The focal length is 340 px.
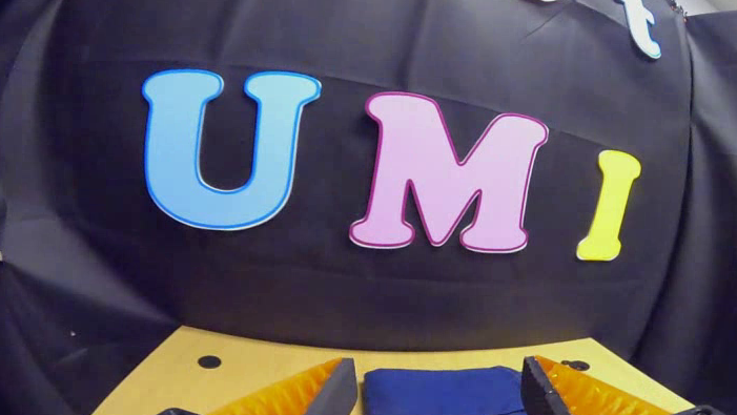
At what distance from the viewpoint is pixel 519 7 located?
1.871 feet

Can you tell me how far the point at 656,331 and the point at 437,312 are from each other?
75.7cm

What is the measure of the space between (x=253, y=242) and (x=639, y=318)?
3.532 ft

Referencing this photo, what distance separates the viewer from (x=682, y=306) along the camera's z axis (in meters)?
0.638

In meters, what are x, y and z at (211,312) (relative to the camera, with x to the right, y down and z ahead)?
(-0.356, 0.253, 0.653)

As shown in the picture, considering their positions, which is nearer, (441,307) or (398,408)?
(398,408)

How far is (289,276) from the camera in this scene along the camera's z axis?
628mm

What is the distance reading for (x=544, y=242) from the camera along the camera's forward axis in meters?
0.645

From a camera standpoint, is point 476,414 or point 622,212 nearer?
point 476,414

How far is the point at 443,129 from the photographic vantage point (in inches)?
23.16

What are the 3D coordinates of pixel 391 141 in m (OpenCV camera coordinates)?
(0.038, -0.133, 0.586)

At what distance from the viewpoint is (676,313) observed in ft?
2.128

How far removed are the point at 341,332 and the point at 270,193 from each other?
362 millimetres

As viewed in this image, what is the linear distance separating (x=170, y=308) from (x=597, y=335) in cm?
111.3

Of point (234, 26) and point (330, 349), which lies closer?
point (234, 26)

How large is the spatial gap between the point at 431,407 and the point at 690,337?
864 millimetres

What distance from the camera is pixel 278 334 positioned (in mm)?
675

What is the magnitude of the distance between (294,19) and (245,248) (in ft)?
1.599

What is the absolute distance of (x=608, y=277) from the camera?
682mm

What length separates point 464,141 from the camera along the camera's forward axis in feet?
1.955

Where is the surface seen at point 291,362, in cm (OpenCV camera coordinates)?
(-19.4, 39.7, 68.7)
